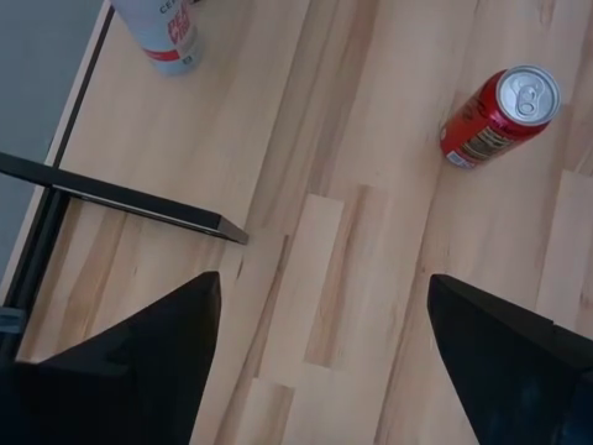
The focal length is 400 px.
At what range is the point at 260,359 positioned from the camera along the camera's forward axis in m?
0.42

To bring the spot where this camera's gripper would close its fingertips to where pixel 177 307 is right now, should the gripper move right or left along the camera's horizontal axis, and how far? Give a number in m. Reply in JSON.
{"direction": "left", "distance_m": 0.034}

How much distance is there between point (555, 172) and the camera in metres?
0.45

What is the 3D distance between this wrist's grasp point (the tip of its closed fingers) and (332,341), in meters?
0.33

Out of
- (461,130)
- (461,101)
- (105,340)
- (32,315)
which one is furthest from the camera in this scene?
(461,101)

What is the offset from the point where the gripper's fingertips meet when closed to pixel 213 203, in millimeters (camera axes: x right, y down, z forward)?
(-93, -39, 287)

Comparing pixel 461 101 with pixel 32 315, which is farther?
pixel 461 101

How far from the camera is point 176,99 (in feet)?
1.34

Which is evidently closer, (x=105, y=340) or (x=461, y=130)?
(x=105, y=340)

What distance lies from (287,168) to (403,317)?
20.6cm

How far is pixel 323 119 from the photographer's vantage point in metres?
0.46

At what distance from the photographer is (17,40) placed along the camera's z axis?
1351 millimetres

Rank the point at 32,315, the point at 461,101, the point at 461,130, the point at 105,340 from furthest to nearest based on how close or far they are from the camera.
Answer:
1. the point at 461,101
2. the point at 32,315
3. the point at 461,130
4. the point at 105,340

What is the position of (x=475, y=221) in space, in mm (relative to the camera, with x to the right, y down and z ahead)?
(199, -1, 443)

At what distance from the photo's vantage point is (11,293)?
411 millimetres

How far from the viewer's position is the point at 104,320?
1.390ft

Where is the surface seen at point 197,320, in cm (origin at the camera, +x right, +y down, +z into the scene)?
(-2.0, 2.0, 7.9)

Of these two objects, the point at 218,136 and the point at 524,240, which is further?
the point at 524,240

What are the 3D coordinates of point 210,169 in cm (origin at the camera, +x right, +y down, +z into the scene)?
(-8.6, -5.2, 40.1)

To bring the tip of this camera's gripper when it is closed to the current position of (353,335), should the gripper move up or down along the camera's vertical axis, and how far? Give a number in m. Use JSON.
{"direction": "down", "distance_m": 0.101}

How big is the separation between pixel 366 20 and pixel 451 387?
1.397 ft

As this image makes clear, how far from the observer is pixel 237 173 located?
0.40 meters

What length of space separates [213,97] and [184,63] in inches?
1.60

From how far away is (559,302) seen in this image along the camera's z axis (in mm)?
433

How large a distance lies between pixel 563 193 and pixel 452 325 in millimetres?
446

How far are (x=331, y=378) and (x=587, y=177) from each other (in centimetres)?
36.8

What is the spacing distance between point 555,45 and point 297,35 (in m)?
0.31
